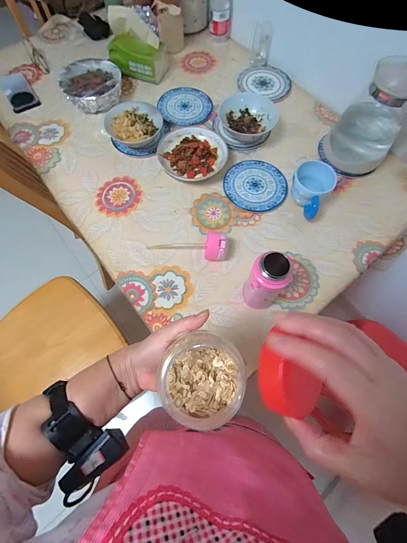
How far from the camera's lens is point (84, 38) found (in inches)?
37.83

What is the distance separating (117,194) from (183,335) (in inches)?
20.39

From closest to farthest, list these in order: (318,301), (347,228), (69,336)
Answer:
(318,301), (347,228), (69,336)

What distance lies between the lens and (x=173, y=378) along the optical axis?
0.279 metres

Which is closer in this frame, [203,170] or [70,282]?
[203,170]

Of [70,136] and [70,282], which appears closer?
[70,136]

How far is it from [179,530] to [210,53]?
119.0cm

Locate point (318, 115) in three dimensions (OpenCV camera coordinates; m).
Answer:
(0.353, -0.479, 0.811)

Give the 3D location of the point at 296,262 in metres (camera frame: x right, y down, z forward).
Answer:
(0.218, -0.020, 0.619)

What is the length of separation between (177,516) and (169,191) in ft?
2.091

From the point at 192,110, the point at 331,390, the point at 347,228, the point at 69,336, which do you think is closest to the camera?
the point at 331,390

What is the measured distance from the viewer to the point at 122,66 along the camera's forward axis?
2.743 feet

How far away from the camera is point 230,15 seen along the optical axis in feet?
2.958

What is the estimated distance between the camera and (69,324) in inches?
35.48

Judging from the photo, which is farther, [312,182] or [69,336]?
[69,336]

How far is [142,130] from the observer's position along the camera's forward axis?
0.699m

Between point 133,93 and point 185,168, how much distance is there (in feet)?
1.213

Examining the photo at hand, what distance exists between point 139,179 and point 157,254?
0.230 m

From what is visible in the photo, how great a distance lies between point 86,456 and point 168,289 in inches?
13.68

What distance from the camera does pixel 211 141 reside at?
0.722 meters

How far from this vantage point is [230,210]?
0.672 metres

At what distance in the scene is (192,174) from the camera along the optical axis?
0.692 m

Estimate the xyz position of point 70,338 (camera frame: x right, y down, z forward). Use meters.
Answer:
(-0.445, 0.225, 0.885)
